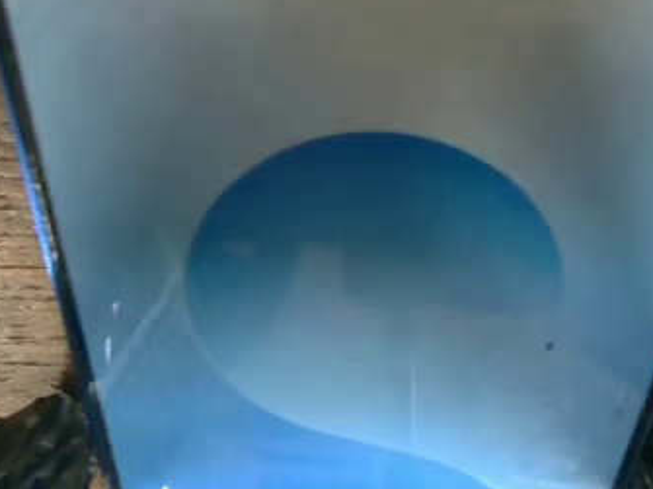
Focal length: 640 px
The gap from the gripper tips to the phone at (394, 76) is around 55 mm.
